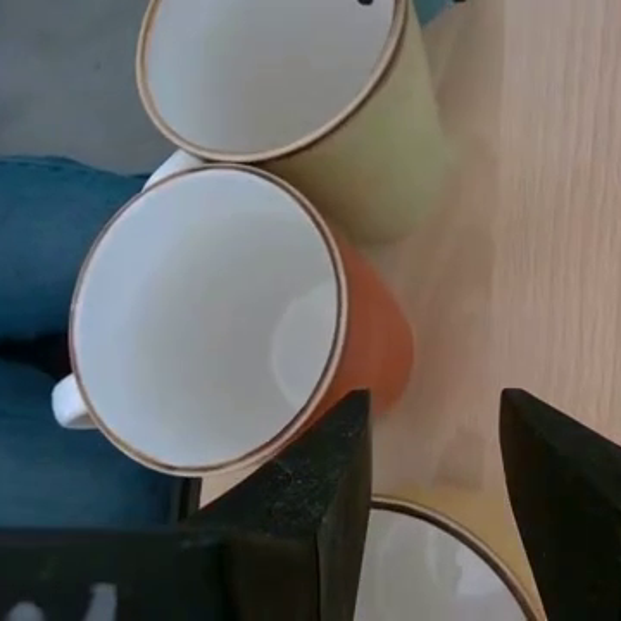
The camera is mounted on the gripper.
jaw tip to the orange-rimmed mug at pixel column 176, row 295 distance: 9.7 cm.
